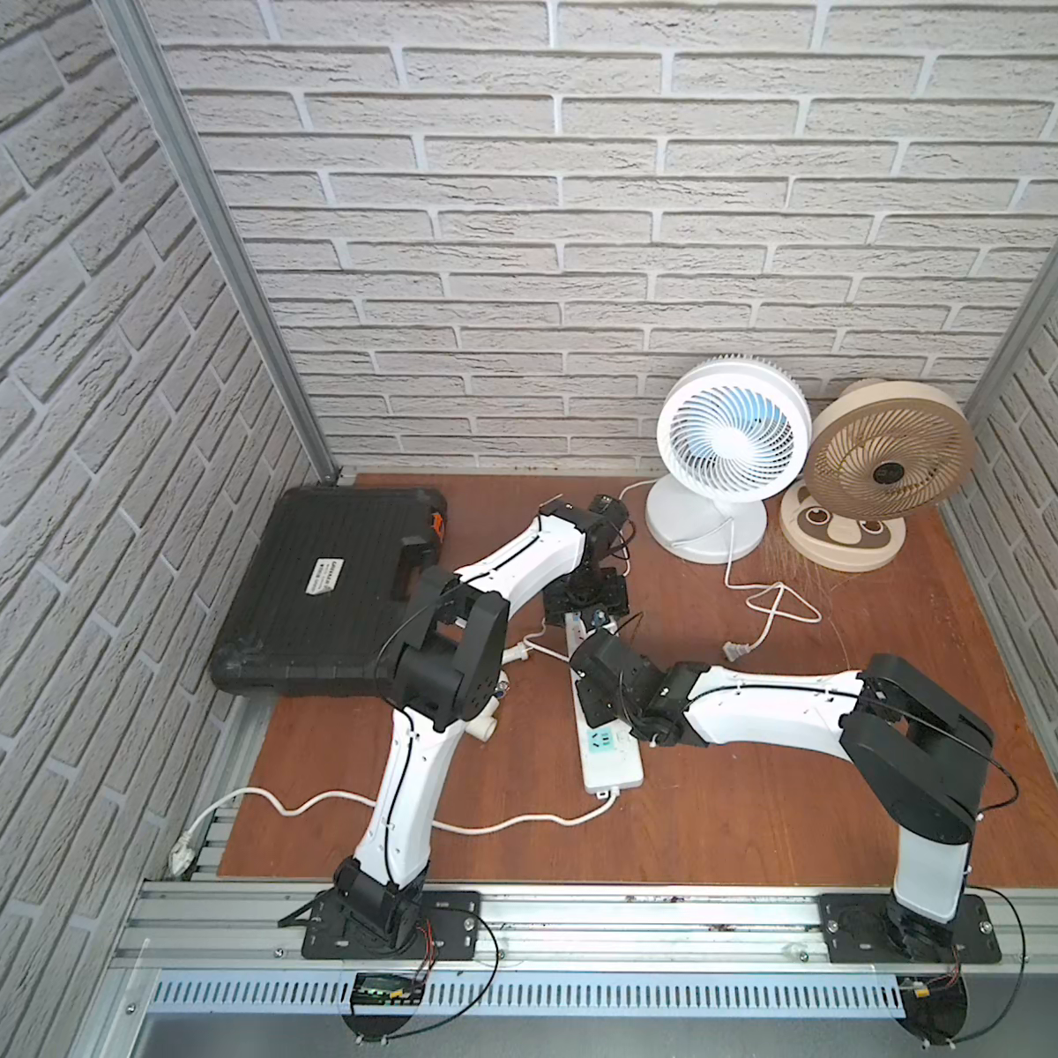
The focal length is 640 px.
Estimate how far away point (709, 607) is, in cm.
103.9
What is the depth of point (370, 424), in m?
1.183
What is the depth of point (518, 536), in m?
0.706
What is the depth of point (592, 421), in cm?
117.6
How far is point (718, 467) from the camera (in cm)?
95.8
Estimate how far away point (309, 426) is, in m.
1.143
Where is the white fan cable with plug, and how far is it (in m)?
(773, 600), 0.928 m
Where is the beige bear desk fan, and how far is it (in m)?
(881, 453), 0.919 m
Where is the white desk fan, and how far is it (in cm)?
(732, 433), 90.5 cm
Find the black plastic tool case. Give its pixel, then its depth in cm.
(333, 578), 98.1 cm
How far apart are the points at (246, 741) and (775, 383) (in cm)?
91.2
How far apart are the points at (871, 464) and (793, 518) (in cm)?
22.3
